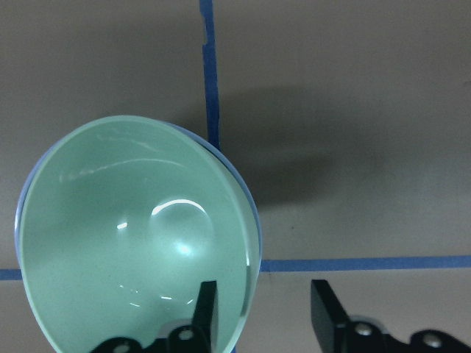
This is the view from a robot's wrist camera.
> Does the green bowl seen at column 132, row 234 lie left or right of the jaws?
Left
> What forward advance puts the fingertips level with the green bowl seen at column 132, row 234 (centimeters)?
10.0 centimeters
